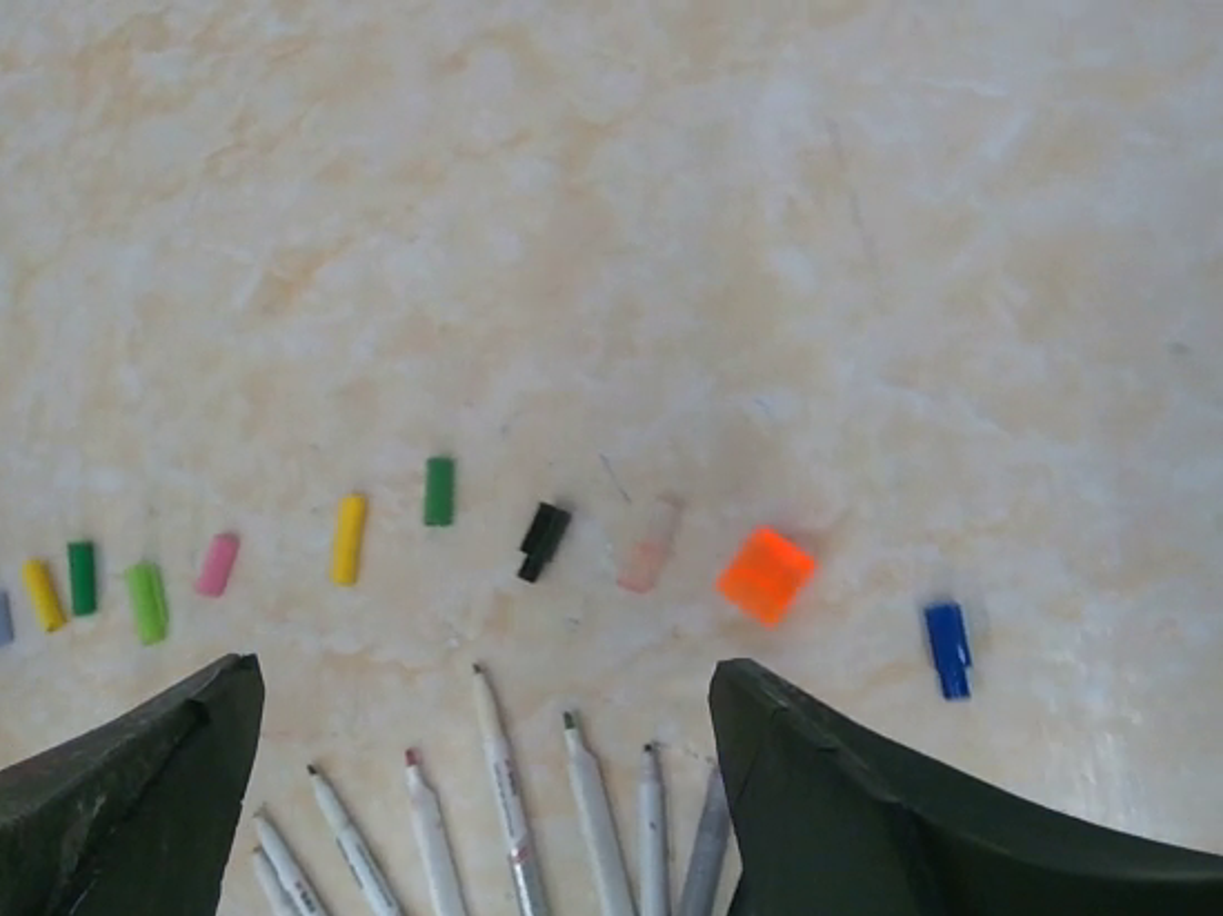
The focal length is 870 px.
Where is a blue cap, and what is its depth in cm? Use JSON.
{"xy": [943, 616], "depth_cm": 31.0}
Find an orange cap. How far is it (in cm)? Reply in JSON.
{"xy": [770, 568], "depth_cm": 33.1}
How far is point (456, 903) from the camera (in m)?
0.37
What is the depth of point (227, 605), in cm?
44.0
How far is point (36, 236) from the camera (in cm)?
52.2
